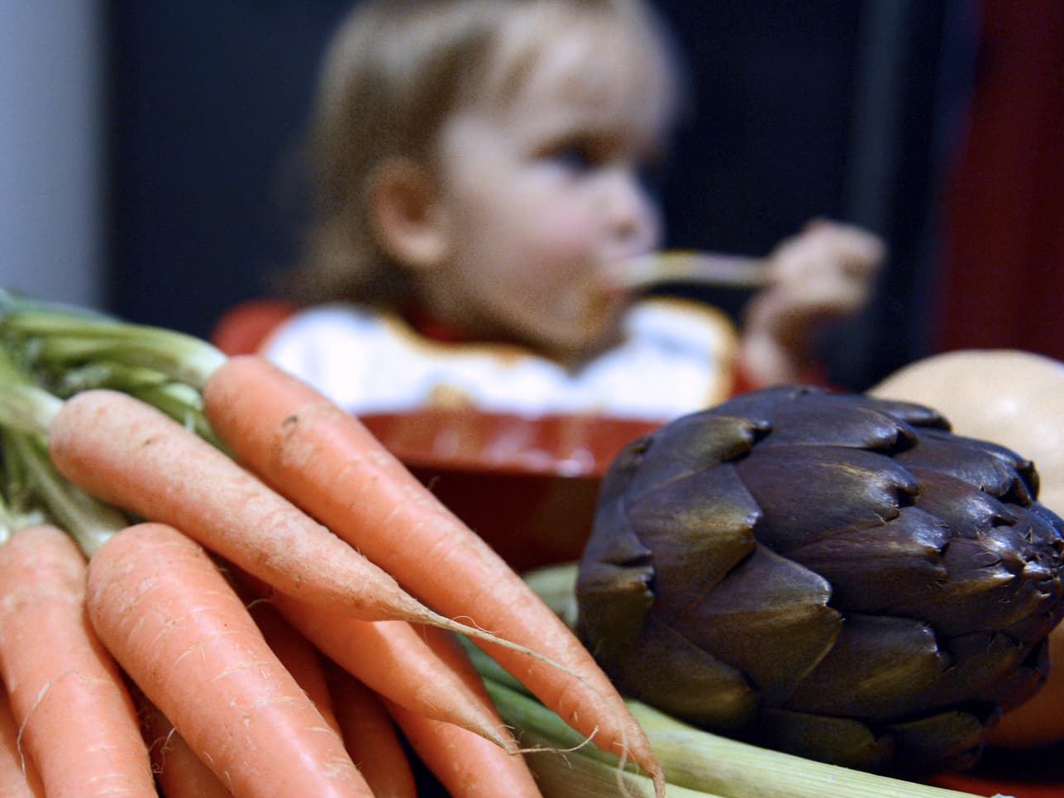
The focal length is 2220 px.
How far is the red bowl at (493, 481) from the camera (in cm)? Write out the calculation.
Endpoints: (361, 418), (652, 431)
Real span ≈ 7.4 cm
Span in the image = √((652 - 361)² + (431 - 418)²) = 291 px
Distance from the camera = focal length · real span / span in the image = 2220 · 7.4 / 291 = 56.5 cm
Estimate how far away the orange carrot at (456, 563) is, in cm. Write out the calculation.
Endpoints: (206, 388), (646, 741)
Real span ≈ 12.5 cm
Span in the image = √((646 - 206)² + (741 - 388)²) = 564 px
Distance from the camera = focal length · real span / span in the image = 2220 · 12.5 / 564 = 49.2 cm
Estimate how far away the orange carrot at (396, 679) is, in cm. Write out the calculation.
Endpoints: (308, 605), (512, 754)
Real span ≈ 5.3 cm
Span in the image = √((512 - 308)² + (754 - 605)²) = 253 px
Distance from the camera = focal length · real span / span in the image = 2220 · 5.3 / 253 = 46.5 cm
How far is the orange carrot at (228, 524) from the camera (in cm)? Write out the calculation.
Endpoints: (56, 419), (457, 623)
Real span ≈ 9.9 cm
Span in the image = √((457 - 56)² + (623 - 419)²) = 450 px
Distance from the camera = focal length · real span / span in the image = 2220 · 9.9 / 450 = 48.8 cm
